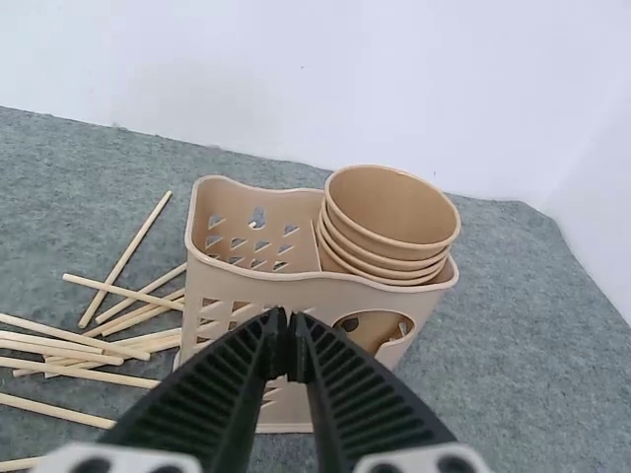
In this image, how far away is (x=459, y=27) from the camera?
52.7 cm

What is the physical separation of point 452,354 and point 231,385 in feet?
1.16

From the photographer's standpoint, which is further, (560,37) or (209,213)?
(560,37)

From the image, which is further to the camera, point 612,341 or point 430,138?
point 430,138

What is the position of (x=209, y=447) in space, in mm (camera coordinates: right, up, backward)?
(-21, -38, -82)

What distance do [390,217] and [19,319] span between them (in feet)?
0.88

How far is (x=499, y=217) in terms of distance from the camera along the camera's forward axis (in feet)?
2.15

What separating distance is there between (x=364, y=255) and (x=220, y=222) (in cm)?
10.1

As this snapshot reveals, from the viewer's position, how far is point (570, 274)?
58.8 centimetres

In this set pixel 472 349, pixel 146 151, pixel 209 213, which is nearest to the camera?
pixel 209 213

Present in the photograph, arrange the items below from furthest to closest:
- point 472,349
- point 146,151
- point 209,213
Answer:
point 146,151
point 472,349
point 209,213

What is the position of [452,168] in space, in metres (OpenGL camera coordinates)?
(0.185, 0.102, -0.651)

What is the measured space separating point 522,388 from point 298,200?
287 millimetres

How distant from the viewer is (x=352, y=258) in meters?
0.22

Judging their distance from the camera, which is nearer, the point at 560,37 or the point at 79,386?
the point at 79,386

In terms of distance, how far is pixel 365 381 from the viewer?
0.10 meters

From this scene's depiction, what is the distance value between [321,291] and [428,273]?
0.06 metres

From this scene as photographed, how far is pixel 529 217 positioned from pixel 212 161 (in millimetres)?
476

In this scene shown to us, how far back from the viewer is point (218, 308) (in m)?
0.22

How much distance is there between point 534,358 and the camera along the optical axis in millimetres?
443

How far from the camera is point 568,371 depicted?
44.1cm

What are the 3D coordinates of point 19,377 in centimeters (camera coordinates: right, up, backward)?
(-19.9, -9.1, -28.9)

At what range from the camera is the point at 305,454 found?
0.994 ft
